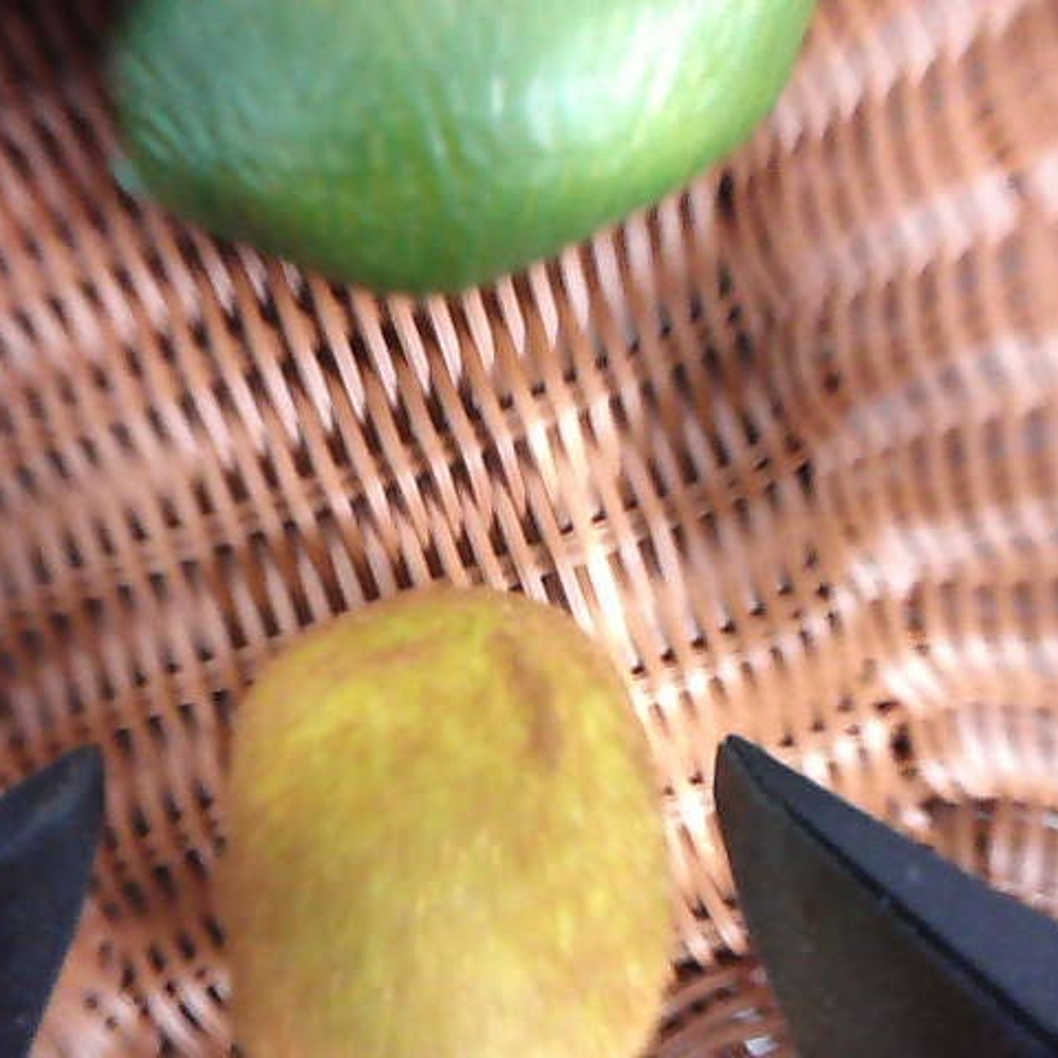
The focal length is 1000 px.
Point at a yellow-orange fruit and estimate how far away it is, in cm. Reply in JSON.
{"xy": [441, 827], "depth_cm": 10.7}
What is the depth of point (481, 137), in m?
0.103
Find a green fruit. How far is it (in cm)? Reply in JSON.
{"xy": [452, 122], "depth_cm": 10.2}
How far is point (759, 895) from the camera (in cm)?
10.9
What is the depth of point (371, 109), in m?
0.102
